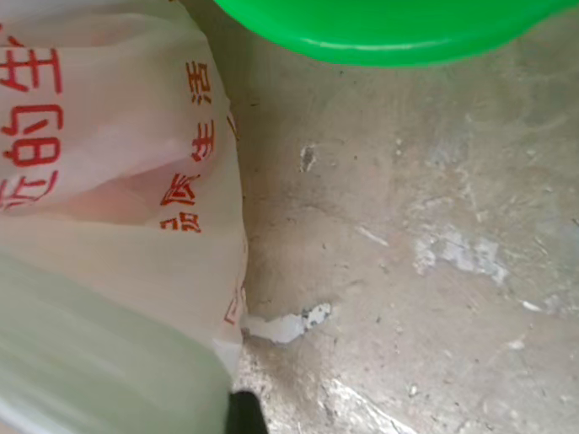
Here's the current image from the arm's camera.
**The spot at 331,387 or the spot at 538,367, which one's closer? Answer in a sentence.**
Depth-wise, of the spot at 538,367 and the spot at 331,387, the nearer is the spot at 538,367.

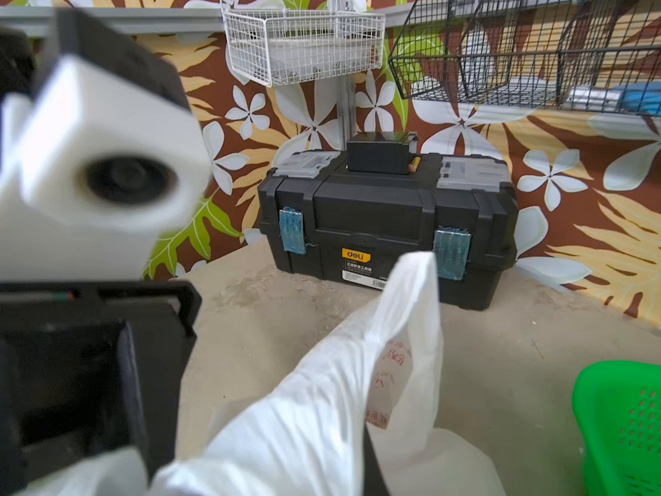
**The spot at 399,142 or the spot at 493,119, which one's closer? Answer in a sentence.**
Depth-wise, of the spot at 493,119 and the spot at 399,142, the nearer is the spot at 399,142.

